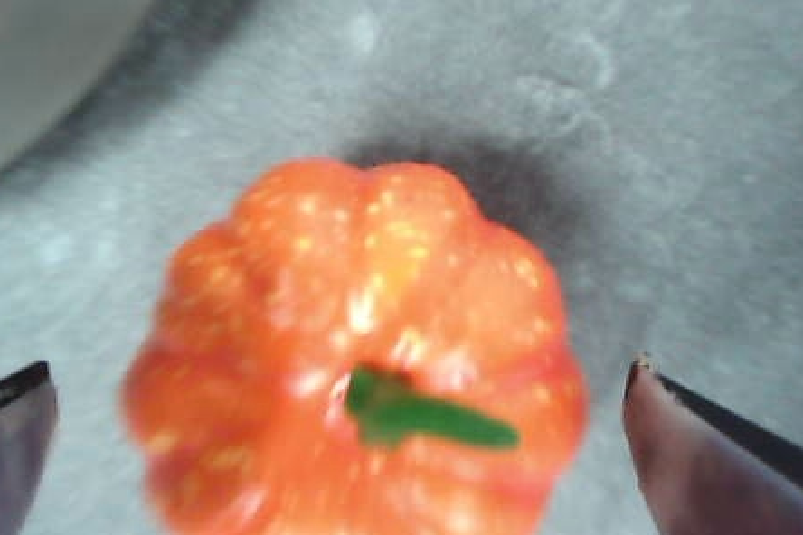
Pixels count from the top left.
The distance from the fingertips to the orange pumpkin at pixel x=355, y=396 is 0.5 centimetres.
